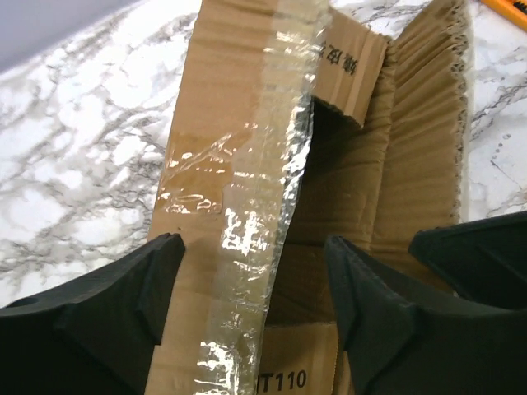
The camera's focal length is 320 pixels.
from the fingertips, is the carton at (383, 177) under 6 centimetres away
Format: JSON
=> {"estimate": false}
